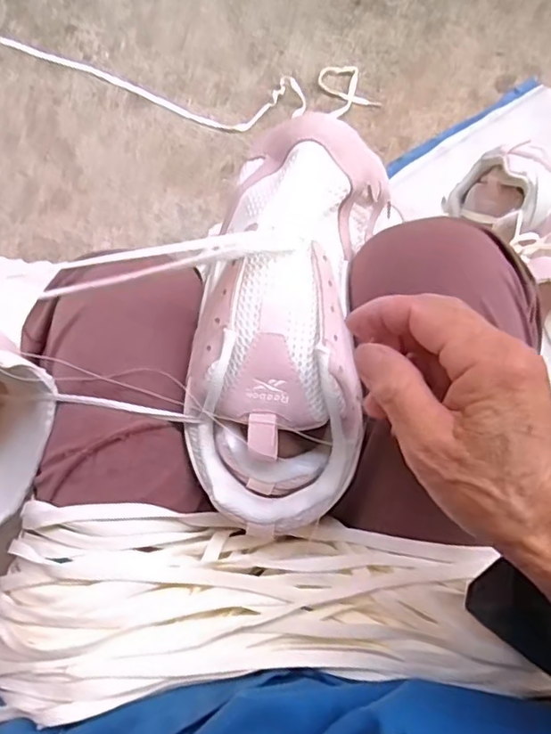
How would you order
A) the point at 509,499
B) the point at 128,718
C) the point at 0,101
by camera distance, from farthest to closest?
the point at 0,101 > the point at 128,718 > the point at 509,499

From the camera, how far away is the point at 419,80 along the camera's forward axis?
0.926 metres

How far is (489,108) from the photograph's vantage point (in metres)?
0.915

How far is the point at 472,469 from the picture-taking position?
226 millimetres

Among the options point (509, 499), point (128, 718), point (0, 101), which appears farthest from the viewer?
point (0, 101)

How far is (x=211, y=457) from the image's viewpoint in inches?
13.54

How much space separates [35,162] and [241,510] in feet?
2.448

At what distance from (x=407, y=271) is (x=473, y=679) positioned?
22.2 cm

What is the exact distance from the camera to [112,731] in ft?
0.982

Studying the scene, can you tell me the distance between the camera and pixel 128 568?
1.073 ft

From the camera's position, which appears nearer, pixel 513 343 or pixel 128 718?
pixel 513 343

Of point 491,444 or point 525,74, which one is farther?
point 525,74

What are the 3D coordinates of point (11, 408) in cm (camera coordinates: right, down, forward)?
(-17.6, 2.8, 39.3)

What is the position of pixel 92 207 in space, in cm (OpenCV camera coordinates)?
(-26.6, -23.1, 85.5)

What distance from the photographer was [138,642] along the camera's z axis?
314 mm

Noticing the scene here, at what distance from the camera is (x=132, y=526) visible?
334mm

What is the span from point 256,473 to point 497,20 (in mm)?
951

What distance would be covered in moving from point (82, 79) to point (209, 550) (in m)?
0.839

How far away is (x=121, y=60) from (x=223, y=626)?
2.943 feet

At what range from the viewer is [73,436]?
347 millimetres

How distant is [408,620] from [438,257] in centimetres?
19.9

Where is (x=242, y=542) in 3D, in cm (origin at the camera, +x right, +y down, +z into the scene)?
(-2.0, 11.0, 36.9)
